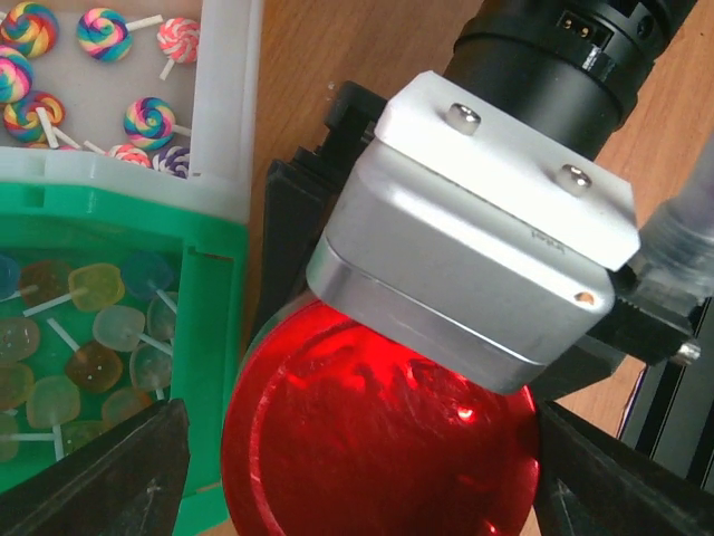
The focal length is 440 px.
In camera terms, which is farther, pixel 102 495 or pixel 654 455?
pixel 654 455

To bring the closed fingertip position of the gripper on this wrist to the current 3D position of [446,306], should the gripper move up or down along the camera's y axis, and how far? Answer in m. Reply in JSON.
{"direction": "up", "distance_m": 0.029}

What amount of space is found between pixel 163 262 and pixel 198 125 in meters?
0.065

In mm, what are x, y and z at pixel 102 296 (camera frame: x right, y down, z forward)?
(-113, 12, 195)

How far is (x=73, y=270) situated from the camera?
0.194 m

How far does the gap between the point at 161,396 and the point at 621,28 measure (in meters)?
0.211

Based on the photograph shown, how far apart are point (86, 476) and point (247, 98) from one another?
161 millimetres

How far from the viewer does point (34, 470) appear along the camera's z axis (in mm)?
186

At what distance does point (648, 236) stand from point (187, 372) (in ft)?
0.492

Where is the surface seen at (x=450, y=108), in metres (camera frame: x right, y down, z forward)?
(0.015, -0.025, 0.066)

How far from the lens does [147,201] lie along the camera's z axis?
0.491 feet

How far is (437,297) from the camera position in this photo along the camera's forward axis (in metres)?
0.061

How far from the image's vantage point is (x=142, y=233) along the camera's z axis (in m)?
0.156

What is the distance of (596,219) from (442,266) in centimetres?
2.3

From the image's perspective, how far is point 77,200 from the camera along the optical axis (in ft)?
0.438

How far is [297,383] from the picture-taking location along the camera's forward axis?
8.2 centimetres

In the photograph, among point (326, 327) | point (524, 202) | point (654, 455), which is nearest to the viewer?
point (524, 202)

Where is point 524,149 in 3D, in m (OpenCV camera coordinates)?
(0.029, -0.020, 0.072)

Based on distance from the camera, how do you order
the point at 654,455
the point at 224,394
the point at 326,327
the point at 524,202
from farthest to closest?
1. the point at 654,455
2. the point at 224,394
3. the point at 326,327
4. the point at 524,202

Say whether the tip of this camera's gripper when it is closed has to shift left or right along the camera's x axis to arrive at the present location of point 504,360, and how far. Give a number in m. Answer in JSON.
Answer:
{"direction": "right", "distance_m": 0.022}

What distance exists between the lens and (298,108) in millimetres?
222

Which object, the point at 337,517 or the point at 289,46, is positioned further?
the point at 289,46

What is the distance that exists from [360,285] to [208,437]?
13.2 centimetres

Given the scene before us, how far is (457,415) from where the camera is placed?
0.083 metres

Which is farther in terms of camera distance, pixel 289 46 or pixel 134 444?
pixel 289 46

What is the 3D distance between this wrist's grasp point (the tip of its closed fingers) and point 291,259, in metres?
0.054

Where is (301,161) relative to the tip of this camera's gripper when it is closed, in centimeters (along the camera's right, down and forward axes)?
(-1.5, -6.6, 3.1)
